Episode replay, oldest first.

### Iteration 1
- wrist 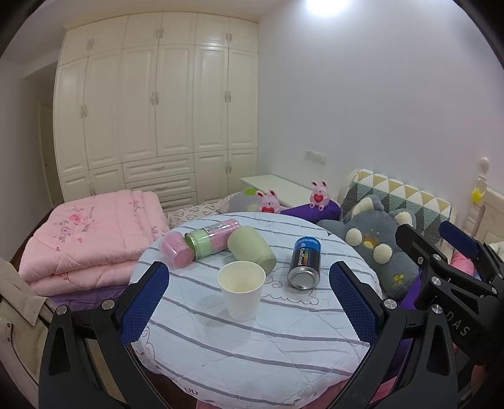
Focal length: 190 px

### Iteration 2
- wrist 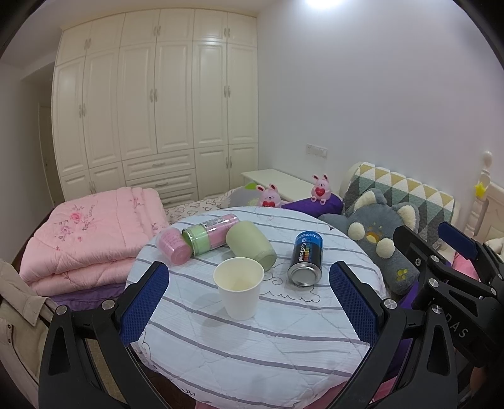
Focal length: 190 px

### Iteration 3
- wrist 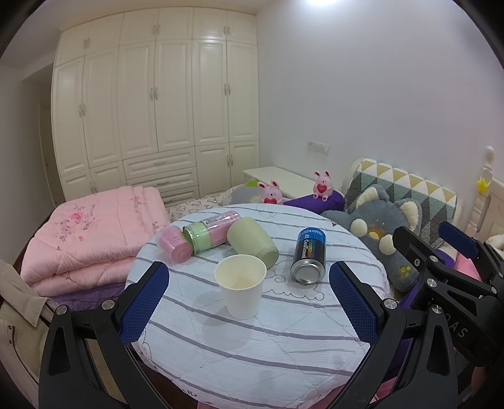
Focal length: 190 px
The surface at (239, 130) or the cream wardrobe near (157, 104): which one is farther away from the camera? The surface at (239, 130)
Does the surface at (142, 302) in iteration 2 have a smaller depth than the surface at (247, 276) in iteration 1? Yes
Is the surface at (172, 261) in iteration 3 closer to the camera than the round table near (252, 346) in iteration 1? No
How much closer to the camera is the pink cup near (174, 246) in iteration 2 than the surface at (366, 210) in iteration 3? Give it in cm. 44.3 centimetres
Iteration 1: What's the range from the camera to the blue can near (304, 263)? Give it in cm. 34.3 centimetres
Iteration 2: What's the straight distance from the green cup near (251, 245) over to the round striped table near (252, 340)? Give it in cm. 18.5 centimetres
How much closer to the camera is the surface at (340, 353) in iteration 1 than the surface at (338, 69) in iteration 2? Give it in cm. 84.1 centimetres
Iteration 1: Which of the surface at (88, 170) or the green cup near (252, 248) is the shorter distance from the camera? The green cup near (252, 248)
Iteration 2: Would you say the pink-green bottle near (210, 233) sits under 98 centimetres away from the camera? Yes
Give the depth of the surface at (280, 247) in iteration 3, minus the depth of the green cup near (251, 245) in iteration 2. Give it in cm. 6.4 centimetres
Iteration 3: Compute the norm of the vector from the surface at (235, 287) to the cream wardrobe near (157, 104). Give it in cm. 194.6 centimetres
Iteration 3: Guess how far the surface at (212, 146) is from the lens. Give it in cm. 204.0 centimetres
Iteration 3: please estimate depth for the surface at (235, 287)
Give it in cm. 29.7 centimetres
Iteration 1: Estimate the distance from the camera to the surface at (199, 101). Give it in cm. 179.8 centimetres
